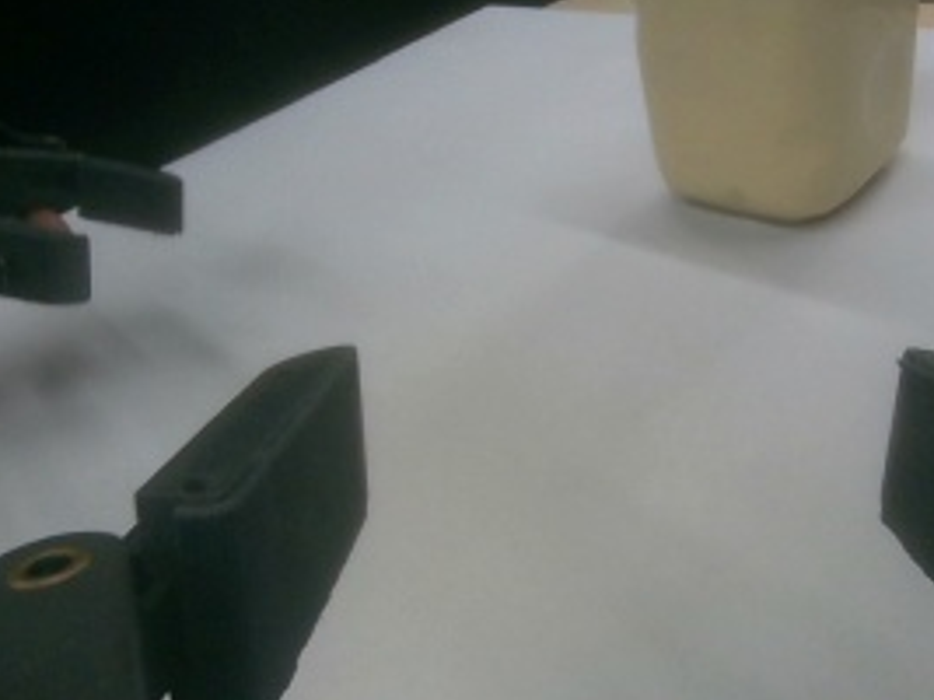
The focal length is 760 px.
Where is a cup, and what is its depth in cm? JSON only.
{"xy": [774, 61], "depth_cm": 24.9}
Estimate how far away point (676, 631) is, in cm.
17.4
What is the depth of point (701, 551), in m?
0.189
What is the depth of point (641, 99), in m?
0.423
